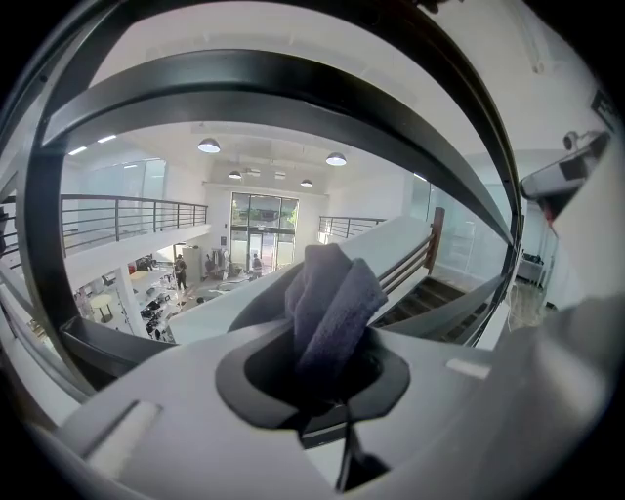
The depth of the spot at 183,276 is 497.7 centimeters.
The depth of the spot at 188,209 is 417.0 centimeters.
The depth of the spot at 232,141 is 371.8 centimeters.
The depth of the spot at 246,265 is 672.5 centimeters.
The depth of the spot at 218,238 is 583.4 centimeters.
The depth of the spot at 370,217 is 368.9 centimeters.
